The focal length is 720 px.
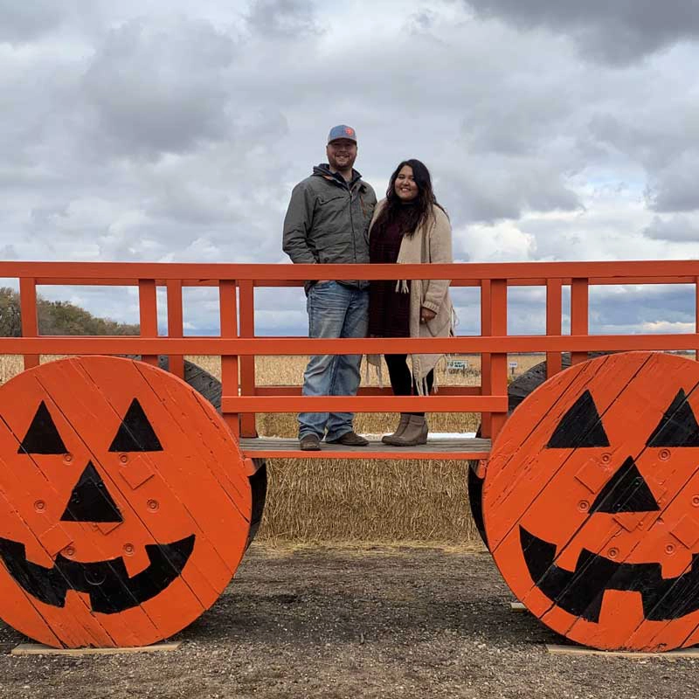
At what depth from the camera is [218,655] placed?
4.09m

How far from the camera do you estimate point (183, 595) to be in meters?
4.15

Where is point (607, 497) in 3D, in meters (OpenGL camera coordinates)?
(1.45, -0.83, -4.06)

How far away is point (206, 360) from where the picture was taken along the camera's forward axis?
16.6 metres

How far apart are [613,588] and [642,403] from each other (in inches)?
41.8

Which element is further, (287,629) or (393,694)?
(287,629)

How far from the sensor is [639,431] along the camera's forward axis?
4.04 meters

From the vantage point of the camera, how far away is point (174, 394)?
159 inches

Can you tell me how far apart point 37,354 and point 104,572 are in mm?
1319

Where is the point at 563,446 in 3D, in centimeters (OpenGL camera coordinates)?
(119, -54, -404)

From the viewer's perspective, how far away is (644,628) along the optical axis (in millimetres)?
4121

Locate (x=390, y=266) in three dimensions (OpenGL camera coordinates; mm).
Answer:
(228, 462, -4051)

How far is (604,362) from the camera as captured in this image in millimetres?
4027

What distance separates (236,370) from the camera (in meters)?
4.18

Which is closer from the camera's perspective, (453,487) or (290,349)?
(290,349)

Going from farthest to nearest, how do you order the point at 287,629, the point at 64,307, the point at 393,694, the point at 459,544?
the point at 64,307, the point at 459,544, the point at 287,629, the point at 393,694

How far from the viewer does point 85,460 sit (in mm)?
4055

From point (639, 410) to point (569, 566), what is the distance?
3.16 feet

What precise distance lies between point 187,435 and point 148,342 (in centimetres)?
59

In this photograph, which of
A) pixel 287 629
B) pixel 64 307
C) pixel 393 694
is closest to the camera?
pixel 393 694

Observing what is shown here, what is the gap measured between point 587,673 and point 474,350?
6.02ft

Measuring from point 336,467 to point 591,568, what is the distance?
13.1 ft
